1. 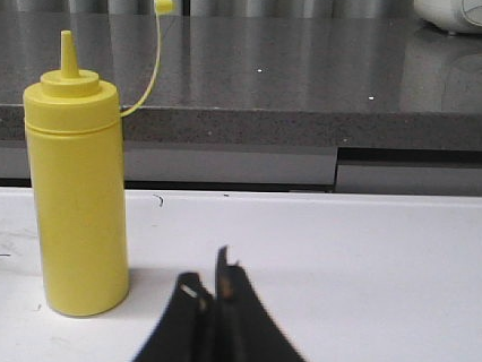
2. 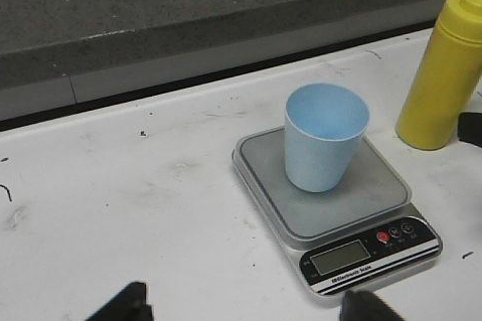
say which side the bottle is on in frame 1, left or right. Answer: Left.
